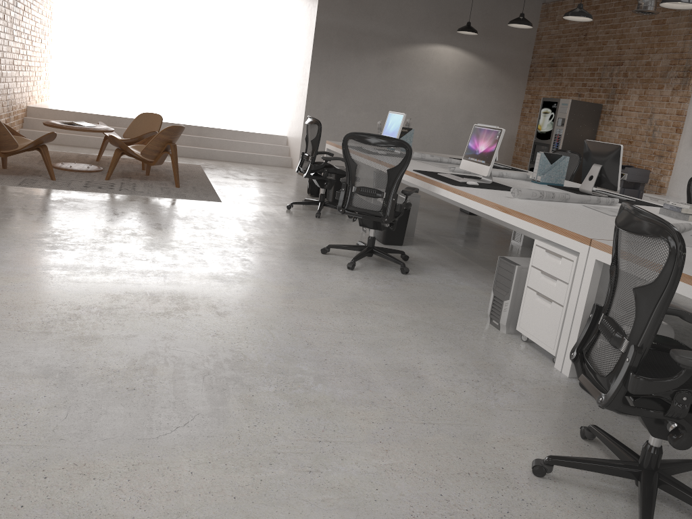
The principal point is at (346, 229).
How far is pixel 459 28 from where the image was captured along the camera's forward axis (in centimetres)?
1002

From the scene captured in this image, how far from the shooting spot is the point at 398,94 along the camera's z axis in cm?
1070

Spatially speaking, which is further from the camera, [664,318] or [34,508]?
[664,318]

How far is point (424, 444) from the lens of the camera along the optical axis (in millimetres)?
2417

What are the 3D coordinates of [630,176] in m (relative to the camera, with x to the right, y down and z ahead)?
(4.00, -0.74, 8.43)

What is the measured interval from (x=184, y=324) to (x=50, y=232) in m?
2.03

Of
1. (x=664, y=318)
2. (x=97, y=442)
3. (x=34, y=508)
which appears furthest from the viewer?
(x=664, y=318)

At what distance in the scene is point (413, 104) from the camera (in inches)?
427

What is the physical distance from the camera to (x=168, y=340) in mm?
3042

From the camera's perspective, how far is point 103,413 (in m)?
2.32

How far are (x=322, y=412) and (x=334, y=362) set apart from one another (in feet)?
1.69

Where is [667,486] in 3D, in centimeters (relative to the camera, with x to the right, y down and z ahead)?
(117, 93, 217)

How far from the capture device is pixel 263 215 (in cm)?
641

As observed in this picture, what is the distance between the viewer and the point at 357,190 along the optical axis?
481 centimetres

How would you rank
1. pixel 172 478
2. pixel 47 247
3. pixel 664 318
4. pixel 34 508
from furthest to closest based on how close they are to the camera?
pixel 664 318
pixel 47 247
pixel 172 478
pixel 34 508

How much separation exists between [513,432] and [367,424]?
0.65m

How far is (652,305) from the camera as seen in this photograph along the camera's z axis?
1.94m

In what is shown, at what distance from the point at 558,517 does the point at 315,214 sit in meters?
5.03

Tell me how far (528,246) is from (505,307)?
3091mm

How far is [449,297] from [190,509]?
2.88 metres

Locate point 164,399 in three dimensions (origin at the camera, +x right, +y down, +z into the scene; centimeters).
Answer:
(-75, 71, 248)

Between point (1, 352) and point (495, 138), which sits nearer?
point (1, 352)

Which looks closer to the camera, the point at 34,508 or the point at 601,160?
the point at 34,508
